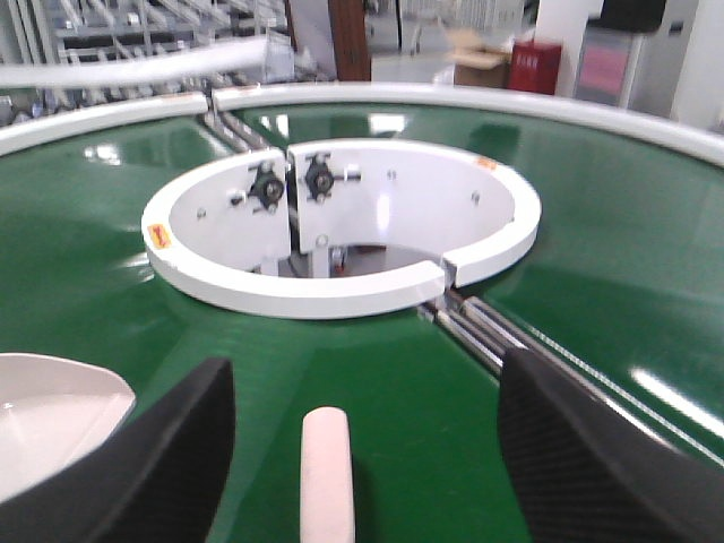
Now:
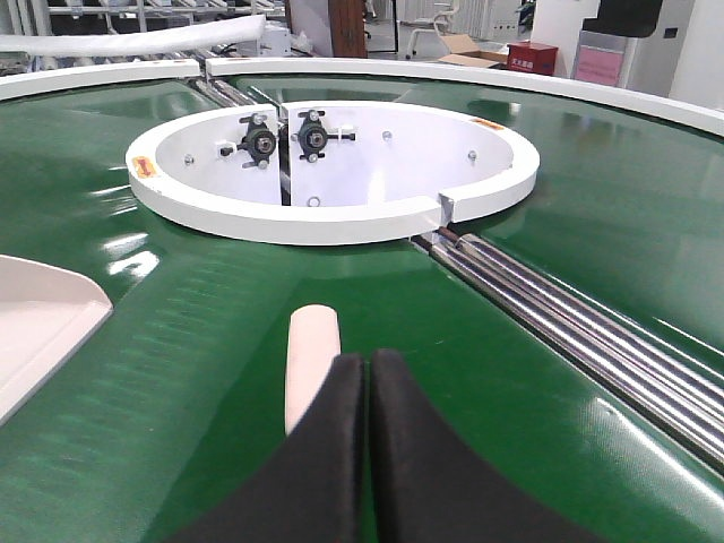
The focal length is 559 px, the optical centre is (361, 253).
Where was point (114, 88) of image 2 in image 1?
[125, 130]
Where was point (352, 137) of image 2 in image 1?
[357, 177]
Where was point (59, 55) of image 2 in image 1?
[68, 88]
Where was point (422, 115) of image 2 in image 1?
[425, 155]
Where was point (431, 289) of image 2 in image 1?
[436, 365]
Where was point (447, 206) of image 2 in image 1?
[450, 272]
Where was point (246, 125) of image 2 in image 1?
[254, 173]
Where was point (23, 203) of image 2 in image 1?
[45, 276]
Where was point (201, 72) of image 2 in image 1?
[209, 108]
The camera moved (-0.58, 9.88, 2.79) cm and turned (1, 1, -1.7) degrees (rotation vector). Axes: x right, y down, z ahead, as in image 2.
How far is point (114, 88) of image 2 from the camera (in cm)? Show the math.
Same point in image 1: (125, 130)
Lens distortion: small
With the camera's turn undone = (125, 130) rotated by (-1, -1, 1.7) degrees = (118, 132)
Shift in y = 132 − 88 = 44 px
Pixels from centre = 132 − 253 = -121 px
Depth = (focal length × move down − pixels from centre × move ahead) / shift = (559 × 9.88 − (-121) × 2.79) / 44 = (5522.92 − (-337.59)) / 44 = 5860.51 / 44 = 133.2 cm
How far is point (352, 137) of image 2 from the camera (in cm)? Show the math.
Same point in image 1: (357, 177)
Lens distortion: small
With the camera's turn undone = (357, 177) rotated by (-1, -1, 1.7) degrees = (349, 187)
Shift in y = 187 − 137 = 50 px
Pixels from centre = 187 − 253 = -66 px
Depth = (focal length × move down − pixels from centre × move ahead) / shift = (559 × 9.88 − (-66) × 2.79) / 50 = (5522.92 − (-184.14)) / 50 = 5707.06 / 50 = 114.1 cm
